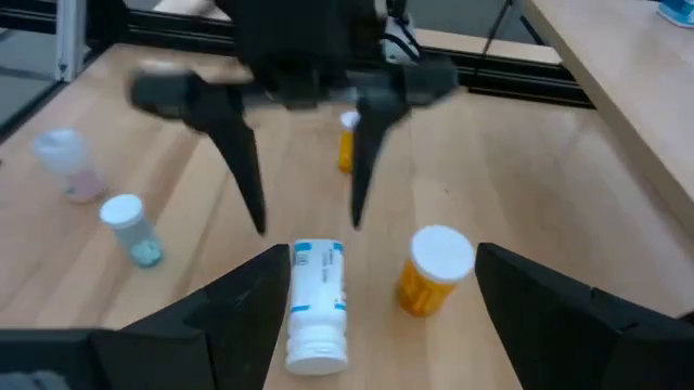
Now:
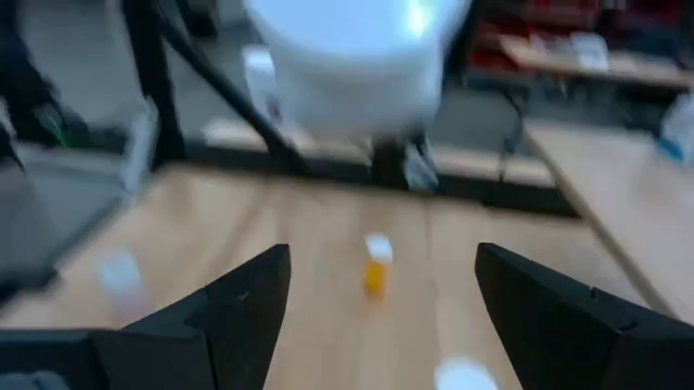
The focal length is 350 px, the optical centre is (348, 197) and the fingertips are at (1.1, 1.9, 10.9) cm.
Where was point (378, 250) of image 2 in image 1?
[347, 118]
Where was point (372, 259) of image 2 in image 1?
[343, 129]
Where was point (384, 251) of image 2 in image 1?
[352, 117]
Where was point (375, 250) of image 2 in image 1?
[345, 120]
